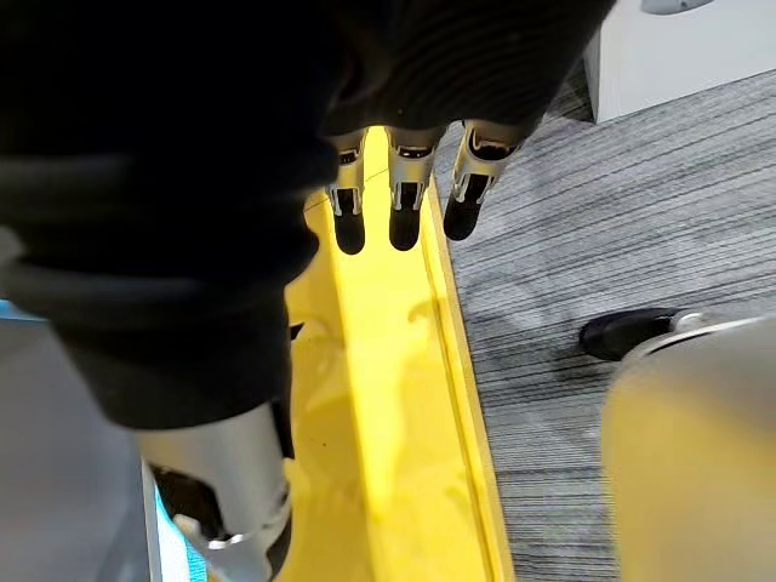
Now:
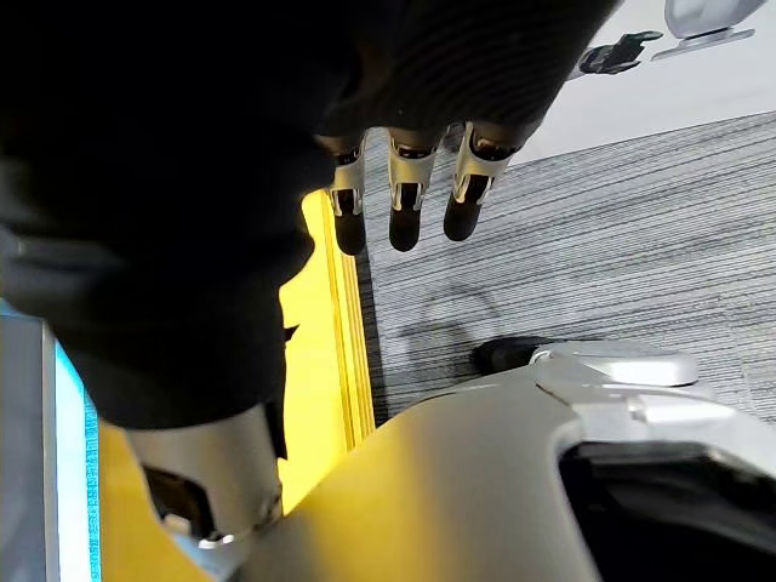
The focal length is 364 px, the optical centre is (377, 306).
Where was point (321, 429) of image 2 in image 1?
[429, 419]
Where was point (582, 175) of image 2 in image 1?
[700, 120]
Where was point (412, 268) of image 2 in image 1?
[499, 245]
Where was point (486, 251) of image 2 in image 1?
[587, 217]
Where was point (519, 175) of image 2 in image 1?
[621, 128]
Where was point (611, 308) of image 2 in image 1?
[748, 269]
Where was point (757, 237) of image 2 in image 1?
out of view
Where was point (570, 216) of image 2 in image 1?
[689, 168]
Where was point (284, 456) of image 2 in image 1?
on the gripper
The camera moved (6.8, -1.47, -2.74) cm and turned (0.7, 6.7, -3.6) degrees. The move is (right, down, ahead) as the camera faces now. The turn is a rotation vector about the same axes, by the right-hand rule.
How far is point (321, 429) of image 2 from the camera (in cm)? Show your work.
In image 1: (429, 419)
Lens distortion: small
With the camera's turn undone = (429, 419) rotated by (-0.7, -6.7, 3.6) degrees = (379, 425)
Parallax in x = 379 - 321 = 58 px
Pixels from centre = 379 - 377 = 2 px
Depth = (focal length * move right - pixels from centre * move ahead) / parallax = (364 * 6.8 - 2 * (-2.74)) / 58 = (2475.2 - (-5.48)) / 58 = 2480.68 / 58 = 42.8 cm
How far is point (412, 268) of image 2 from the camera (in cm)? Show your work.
In image 1: (499, 245)
Lens distortion: small
With the camera's turn undone = (499, 245) rotated by (-0.7, -6.7, 3.6) degrees = (456, 258)
Parallax in x = 456 - 412 = 44 px
Pixels from centre = 456 - 377 = 79 px
Depth = (focal length * move right - pixels from centre * move ahead) / parallax = (364 * 6.8 - 79 * (-2.74)) / 44 = (2475.2 - (-216.46)) / 44 = 2691.66 / 44 = 61.2 cm
